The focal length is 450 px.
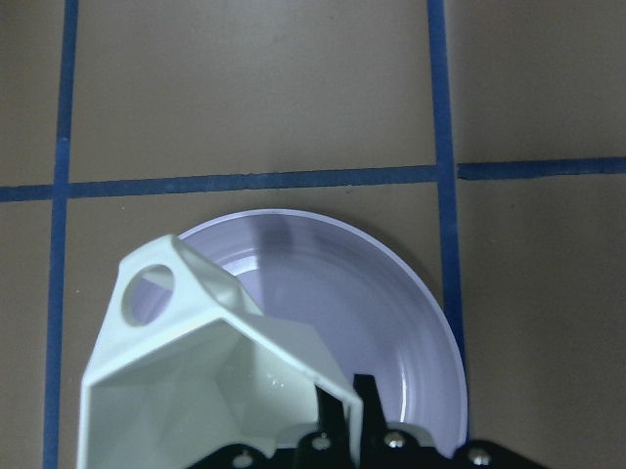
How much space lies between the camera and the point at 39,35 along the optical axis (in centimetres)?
29.8

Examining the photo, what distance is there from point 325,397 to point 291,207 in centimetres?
14.5

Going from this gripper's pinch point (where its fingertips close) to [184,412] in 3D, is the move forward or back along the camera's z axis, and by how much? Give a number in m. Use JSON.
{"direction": "forward", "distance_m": 0.020}

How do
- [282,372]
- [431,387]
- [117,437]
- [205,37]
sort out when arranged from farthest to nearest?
[205,37] → [431,387] → [282,372] → [117,437]

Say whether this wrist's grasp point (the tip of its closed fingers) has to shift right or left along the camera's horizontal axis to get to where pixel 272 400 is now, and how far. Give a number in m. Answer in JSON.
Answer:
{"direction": "left", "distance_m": 0.032}

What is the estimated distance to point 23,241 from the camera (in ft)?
0.93

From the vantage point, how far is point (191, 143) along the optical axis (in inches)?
10.98

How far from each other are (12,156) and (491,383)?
1.060 feet

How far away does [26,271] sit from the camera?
0.926ft

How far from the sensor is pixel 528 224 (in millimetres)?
252

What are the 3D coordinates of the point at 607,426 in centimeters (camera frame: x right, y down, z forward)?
(15.3, 10.2, 23.7)

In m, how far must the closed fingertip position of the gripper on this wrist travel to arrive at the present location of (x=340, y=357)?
0.09

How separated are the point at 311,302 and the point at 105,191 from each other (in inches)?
5.79

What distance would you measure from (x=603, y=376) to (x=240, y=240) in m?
0.21

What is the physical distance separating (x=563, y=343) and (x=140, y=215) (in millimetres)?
254

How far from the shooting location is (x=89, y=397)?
5.48 inches

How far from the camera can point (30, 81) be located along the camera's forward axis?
0.969ft

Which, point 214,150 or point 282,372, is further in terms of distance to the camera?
point 214,150

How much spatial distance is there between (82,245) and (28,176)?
6.0 cm

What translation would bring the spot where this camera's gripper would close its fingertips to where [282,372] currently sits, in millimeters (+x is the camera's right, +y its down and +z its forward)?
(-28, 4, 43)

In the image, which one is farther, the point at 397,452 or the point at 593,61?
the point at 593,61

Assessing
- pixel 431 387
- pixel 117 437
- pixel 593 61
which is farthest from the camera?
pixel 593 61

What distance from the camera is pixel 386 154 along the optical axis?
265 mm

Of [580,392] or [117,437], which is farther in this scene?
[580,392]

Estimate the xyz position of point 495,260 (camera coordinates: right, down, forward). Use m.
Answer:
(0.099, 0.015, 0.252)

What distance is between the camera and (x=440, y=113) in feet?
0.87

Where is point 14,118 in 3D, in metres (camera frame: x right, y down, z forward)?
(-0.198, -0.075, 0.294)
